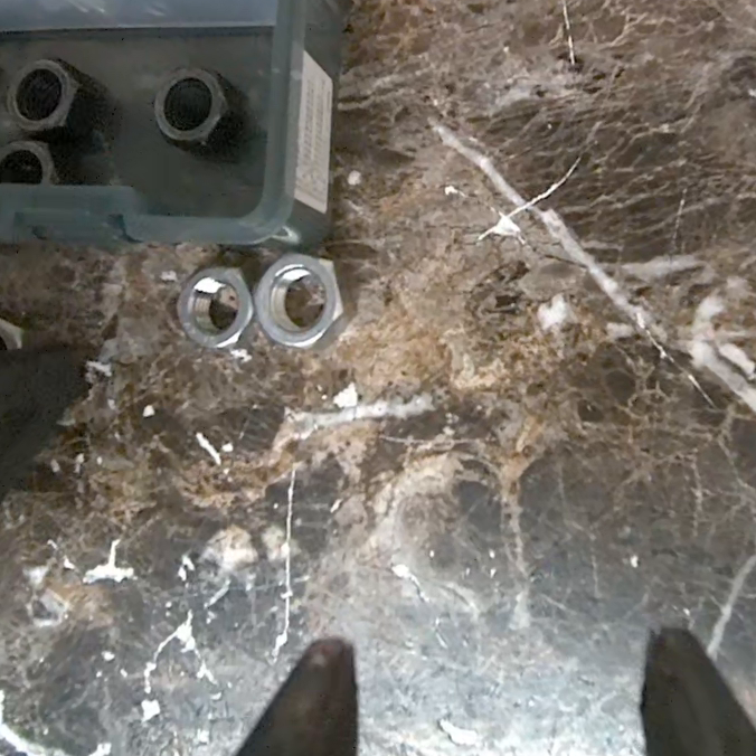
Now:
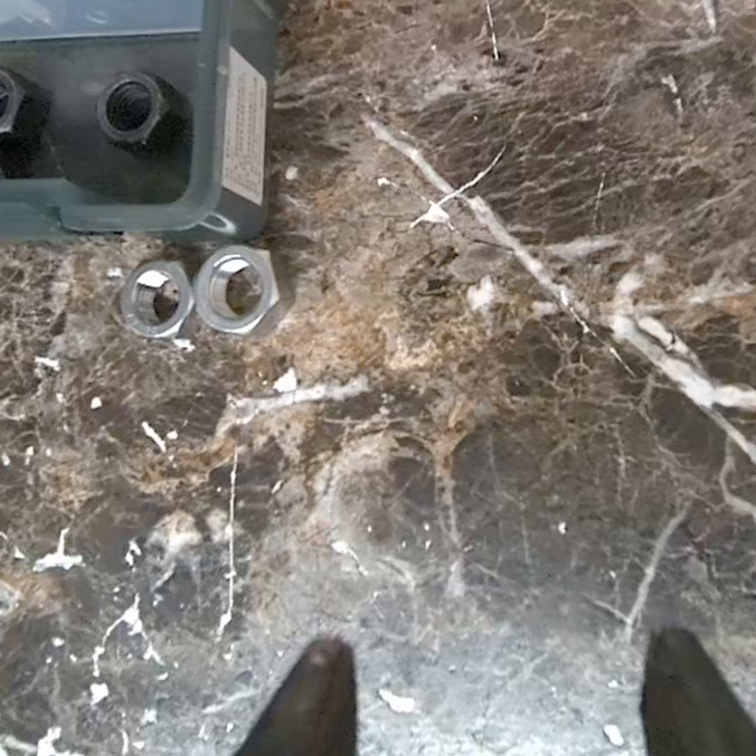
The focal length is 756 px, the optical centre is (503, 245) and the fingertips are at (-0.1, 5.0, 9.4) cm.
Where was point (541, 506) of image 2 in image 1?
[613, 537]
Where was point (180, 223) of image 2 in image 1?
[250, 236]
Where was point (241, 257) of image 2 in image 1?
[302, 266]
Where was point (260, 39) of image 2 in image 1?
[324, 36]
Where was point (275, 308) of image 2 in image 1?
[338, 320]
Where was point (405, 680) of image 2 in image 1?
[467, 712]
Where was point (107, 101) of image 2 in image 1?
[165, 97]
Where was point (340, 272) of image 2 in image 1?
[404, 283]
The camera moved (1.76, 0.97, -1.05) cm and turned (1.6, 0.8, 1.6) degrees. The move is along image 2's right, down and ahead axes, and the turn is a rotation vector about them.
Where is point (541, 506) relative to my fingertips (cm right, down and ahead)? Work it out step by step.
Match in image 1: (613, 537)
Lens distortion: small
Without the rotation = (613, 537) rotated by (-1.6, -0.8, -1.6) degrees = (612, 558)
Parallax in x = 612 - 541 = 71 px
Pixels from centre = 612 - 503 = 109 px
Depth = (focal length * move right - pixels from centre * move ahead) / parallax = (756 * 1.76 - 109 * (-1.05)) / 71 = (1330.56 - (-114.45)) / 71 = 1445.01 / 71 = 20.4 cm
Right of the camera ≈ 1.0 cm
Down from the camera ≈ 6.5 cm
Offset = (right, down, depth) - fingertips = (1.0, 6.5, 20.4) - (-0.1, 5.0, 9.4) = (1.1, 1.5, 11.0) cm
Between the fingers? no
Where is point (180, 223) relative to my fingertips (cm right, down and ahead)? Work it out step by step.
Match in image 1: (250, 236)
Lens distortion: small
Without the rotation = (250, 236) rotated by (-1.6, -0.8, -1.6) degrees = (238, 264)
Parallax in x = 238 - 180 = 58 px
Pixels from centre = 238 - 503 = -265 px
Depth = (focal length * move right - pixels from centre * move ahead) / parallax = (756 * 1.76 - (-265) * (-1.05)) / 58 = (1330.56 - 278.25) / 58 = 1052.31 / 58 = 18.1 cm
Right of the camera = (x - centre x) * depth / focal length = (180 - 503) * 18.1 / 756 = -7.7 cm
Down from the camera = (y - centre y) * depth / focal length = (223 - 245) * 18.1 / 756 = -0.5 cm
Offset = (right, down, depth) - fingertips = (-7.7, -0.5, 18.1) - (-0.1, 5.0, 9.4) = (-7.6, -5.5, 8.7) cm
Between the fingers? no
